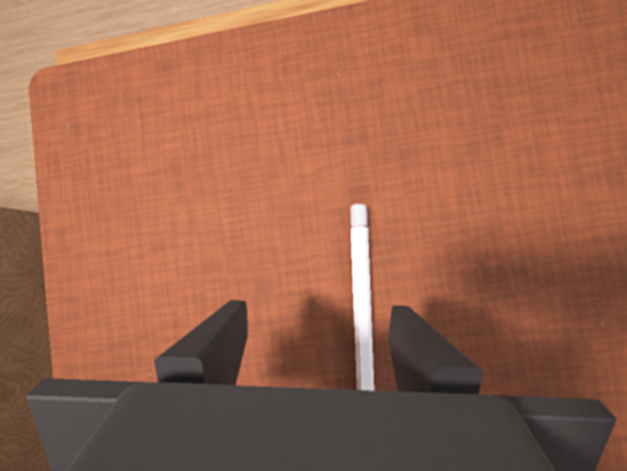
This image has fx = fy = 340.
Between the point at (119, 66) and the pencil near (361, 297), the one that comes first in depth is the pencil near (361, 297).
The vector from the point at (65, 331) to the pencil near (361, 297) has a length of 0.159 metres.
The point at (511, 369) has a depth from the camera of 0.160 metres.
The point at (446, 27) lies at roughly 0.173 metres from the camera.
